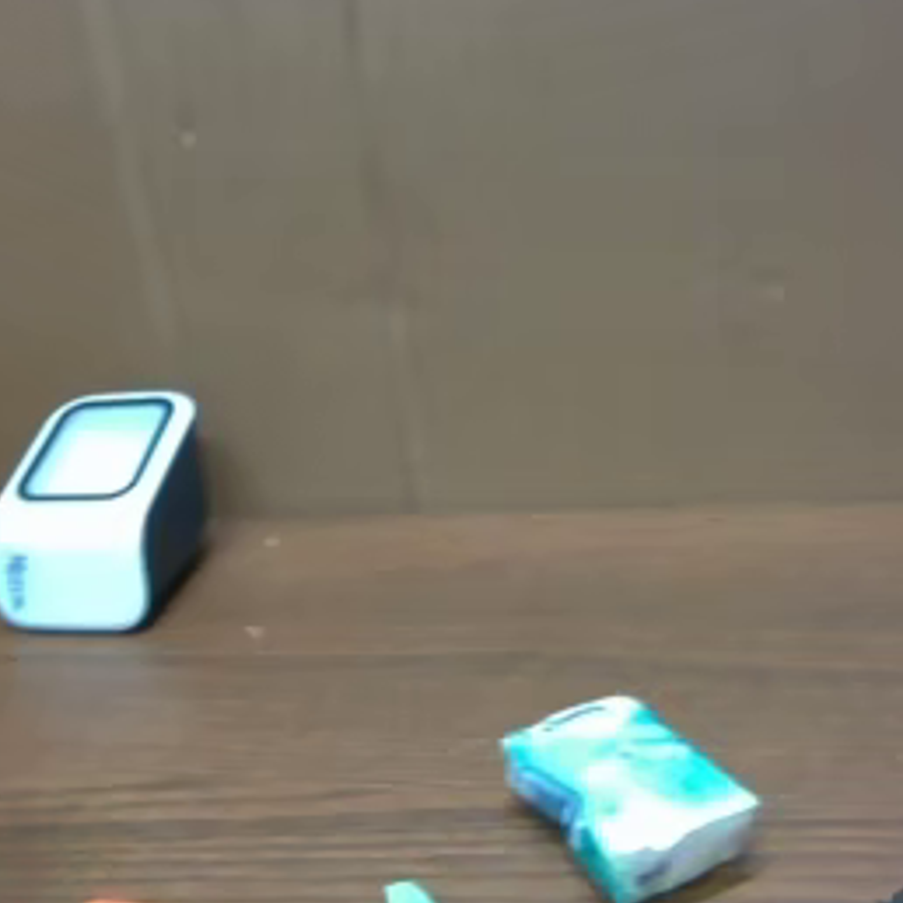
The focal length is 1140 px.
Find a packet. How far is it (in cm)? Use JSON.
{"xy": [652, 810], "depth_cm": 34.7}
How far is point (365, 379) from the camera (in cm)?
64.1
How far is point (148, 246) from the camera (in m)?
0.644
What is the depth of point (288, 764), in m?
0.450
